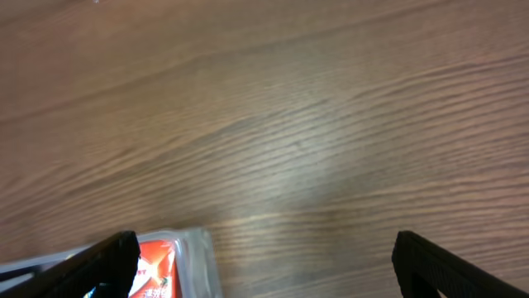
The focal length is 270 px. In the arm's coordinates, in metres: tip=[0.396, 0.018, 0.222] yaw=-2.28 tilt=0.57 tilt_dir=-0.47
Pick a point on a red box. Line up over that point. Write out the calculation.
Red box: at (158, 265)
Going straight down, the gripper lands at: (292, 201)
Gap right in the picture ≈ -0.126 m
Gap up in the picture ≈ -0.058 m
Picture right, in the arm's axes = (cos(yaw), sin(yaw)) = (cos(-2.28), sin(-2.28)) = (-0.651, -0.759)
Picture up, in the arm's axes = (-sin(yaw), cos(yaw)) = (0.759, -0.651)
Move = gap right * picture right + gap up * picture up = -0.126 * (-0.651, -0.759) + (-0.058) * (0.759, -0.651) = (0.038, 0.133) m
New position = tip + move = (0.396, 0.018) + (0.038, 0.133) = (0.434, 0.151) m
Distance to move = sqrt(0.038^2 + 0.133^2) = 0.138 m
Lined up before the move (within 0.02 m)? 0.138 >= 0.02, so no
